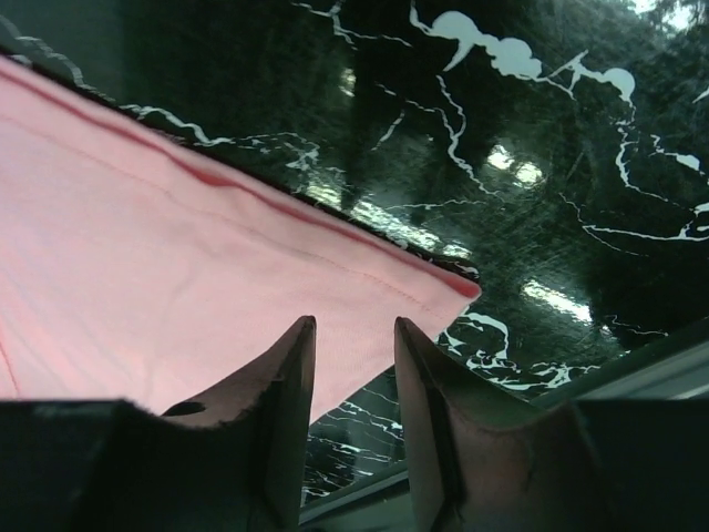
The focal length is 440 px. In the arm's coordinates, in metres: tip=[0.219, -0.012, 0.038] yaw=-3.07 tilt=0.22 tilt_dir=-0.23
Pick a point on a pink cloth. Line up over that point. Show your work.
Pink cloth: at (156, 266)
Spot straight below the gripper: (369, 269)
Error right in the picture ≈ -0.096 m
Error up in the picture ≈ -0.017 m
Picture right, in the arm's axes = (cos(yaw), sin(yaw)) = (cos(-3.07), sin(-3.07)) = (-0.997, -0.072)
Picture up, in the arm's axes = (-sin(yaw), cos(yaw)) = (0.072, -0.997)
Move = error right × picture right + error up × picture up = -0.096 × (-0.997, -0.072) + (-0.017) × (0.072, -0.997) = (0.094, 0.024) m
Goal = tip + move = (0.219, -0.012) + (0.094, 0.024) = (0.313, 0.012) m
Length of the move = √(0.094² + 0.024²) = 0.097 m
Lined up already (within 0.02 m)? 0.097 ≥ 0.02, so no
